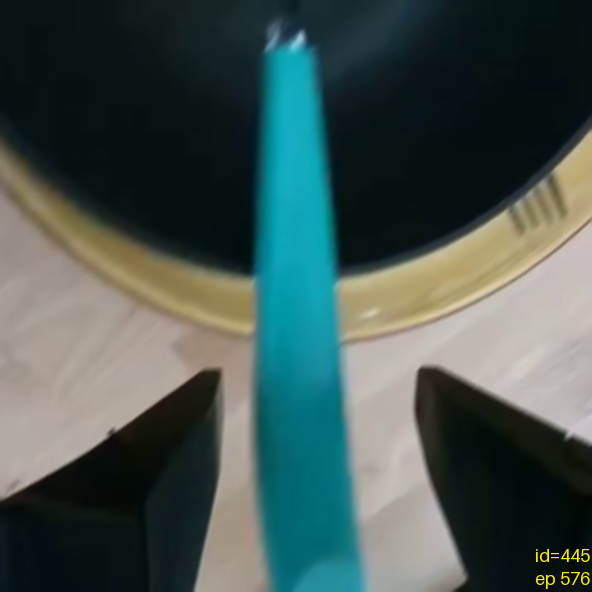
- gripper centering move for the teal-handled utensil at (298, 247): left: 0cm, then up: 3cm
